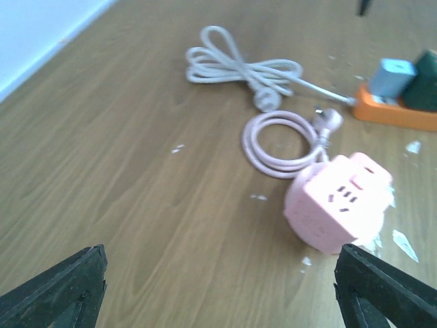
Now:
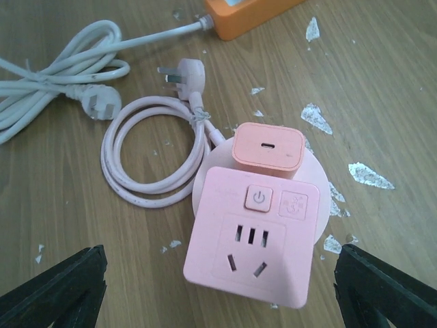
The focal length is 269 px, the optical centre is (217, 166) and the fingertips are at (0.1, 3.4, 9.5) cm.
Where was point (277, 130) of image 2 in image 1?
[379, 167]
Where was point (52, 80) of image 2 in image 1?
[249, 71]
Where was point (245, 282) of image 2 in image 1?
[332, 210]
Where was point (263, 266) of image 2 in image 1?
[346, 210]
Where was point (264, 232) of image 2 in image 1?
[355, 197]
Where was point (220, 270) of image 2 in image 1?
[322, 197]
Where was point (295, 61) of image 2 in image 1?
[392, 155]
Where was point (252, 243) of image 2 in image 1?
[346, 197]
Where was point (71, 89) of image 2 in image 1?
[254, 82]
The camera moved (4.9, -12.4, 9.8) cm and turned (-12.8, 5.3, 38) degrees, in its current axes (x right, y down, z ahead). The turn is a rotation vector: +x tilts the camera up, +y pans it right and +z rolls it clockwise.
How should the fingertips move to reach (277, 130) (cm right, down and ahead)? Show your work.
Match in image 1: (379, 167)
Lens distortion: small
With the camera's turn undone = (379, 167) rotated by (12.8, -5.3, -38) degrees = (304, 16)
Shift in y = 16 − 130 = -114 px
Pixels from centre = 16 − 166 = -150 px
Depth = (focal length × move down − pixels from centre × move ahead) ÷ shift = (269 × (-12.4) − (-150) × 9.8) ÷ (-114) = (-3335.6 − (-1470)) ÷ (-114) = -1865.6 ÷ (-114) = 16.4 cm
Right of the camera = (x − centre x) × depth ÷ focal length = (277 − 217) × 16.4 ÷ 269 = 3.7 cm
Down from the camera = (y − centre y) × depth ÷ focal length = (130 − 166) × 16.4 ÷ 269 = -2.2 cm
Offset = (right, down, depth) − fingertips = (3.7, -2.2, 16.4) − (0.1, 3.4, 9.5) = (3.6, -5.6, 6.9) cm
Would the fingertips close on that exact spot? no
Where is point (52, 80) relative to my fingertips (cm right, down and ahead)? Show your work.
Match in image 1: (249, 71)
Lens distortion: small
With the camera's turn undone = (249, 71) rotated by (12.8, -5.3, -38) degrees = (134, 9)
Shift in x = 134 − 52 = 82 px
Pixels from centre = 134 − 217 = -83 px
Depth = (focal length × move right − pixels from centre × move ahead) ÷ shift = (269 × 4.9 − (-83) × 9.8) ÷ 82 = (1318.1 − (-813.4)) ÷ 82 = 2131.5 ÷ 82 = 26.0 cm
Right of the camera ≈ -16.1 cm
Down from the camera ≈ -8.5 cm
Offset = (right, down, depth) − fingertips = (-16.1, -8.5, 26.0) − (0.1, 3.4, 9.5) = (-16.2, -11.9, 16.5) cm
Would the fingertips close on that exact spot? no
